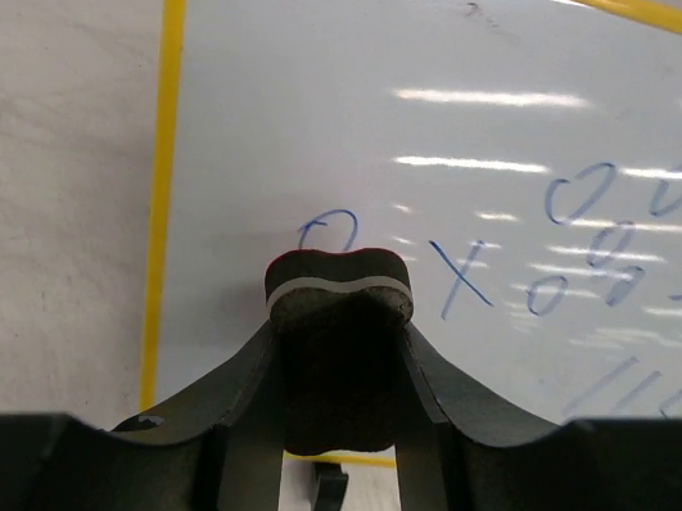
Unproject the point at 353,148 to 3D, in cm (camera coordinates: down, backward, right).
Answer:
(-3.5, -16.7, 0.4)

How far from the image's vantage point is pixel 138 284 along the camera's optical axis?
25.7 centimetres

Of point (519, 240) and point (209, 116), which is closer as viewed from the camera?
point (209, 116)

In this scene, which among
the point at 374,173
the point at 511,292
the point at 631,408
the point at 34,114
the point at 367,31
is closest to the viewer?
the point at 367,31

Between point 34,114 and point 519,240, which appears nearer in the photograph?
point 519,240

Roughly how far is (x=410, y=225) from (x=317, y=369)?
0.232ft

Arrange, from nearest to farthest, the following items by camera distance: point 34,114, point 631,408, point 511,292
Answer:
point 511,292, point 631,408, point 34,114

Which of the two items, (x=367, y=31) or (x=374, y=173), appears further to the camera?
(x=374, y=173)

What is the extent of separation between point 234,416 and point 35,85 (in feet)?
0.880

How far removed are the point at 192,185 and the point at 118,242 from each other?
0.116 metres

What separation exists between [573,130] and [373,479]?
7.59 inches

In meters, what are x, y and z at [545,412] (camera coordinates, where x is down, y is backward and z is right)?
(0.074, -0.234, 0.096)

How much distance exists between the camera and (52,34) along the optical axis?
0.279 metres

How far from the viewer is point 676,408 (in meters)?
0.246

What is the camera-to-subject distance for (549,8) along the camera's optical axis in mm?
155

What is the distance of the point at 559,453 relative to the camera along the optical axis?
4.0 centimetres

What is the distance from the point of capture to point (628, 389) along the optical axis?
0.235 m

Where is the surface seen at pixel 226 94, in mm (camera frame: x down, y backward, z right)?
(-49, -154, -35)

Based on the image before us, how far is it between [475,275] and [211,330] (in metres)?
0.104

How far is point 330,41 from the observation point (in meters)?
0.152

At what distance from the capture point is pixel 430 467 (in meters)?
0.080

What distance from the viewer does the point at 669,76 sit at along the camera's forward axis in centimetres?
17.0

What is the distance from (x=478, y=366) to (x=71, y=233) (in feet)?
0.687
